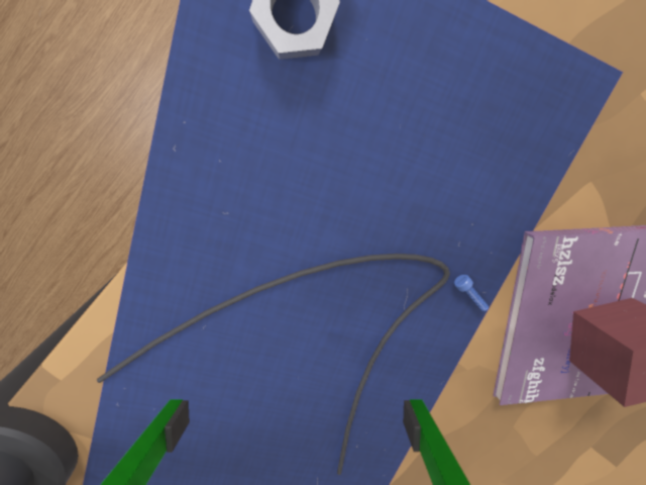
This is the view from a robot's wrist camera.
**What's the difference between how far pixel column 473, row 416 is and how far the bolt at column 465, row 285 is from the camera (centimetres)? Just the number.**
6.1

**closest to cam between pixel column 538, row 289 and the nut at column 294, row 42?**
nut at column 294, row 42

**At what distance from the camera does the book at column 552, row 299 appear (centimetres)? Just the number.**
25.6

